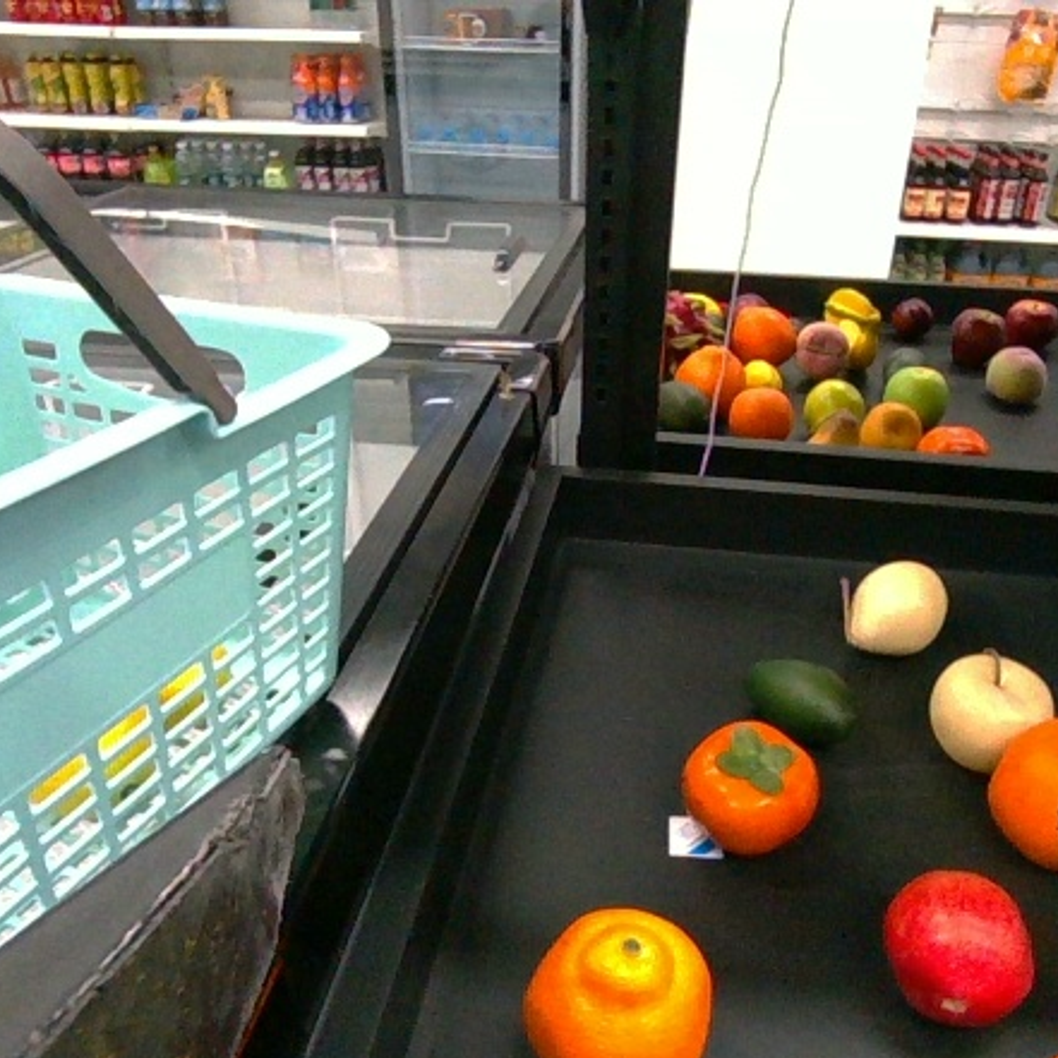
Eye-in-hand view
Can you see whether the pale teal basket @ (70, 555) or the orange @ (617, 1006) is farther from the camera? the orange
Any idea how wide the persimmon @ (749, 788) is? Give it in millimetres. 86 millimetres
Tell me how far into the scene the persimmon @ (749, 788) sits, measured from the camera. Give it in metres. 0.599 metres
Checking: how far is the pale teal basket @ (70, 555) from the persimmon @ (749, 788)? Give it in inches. 16.7 inches
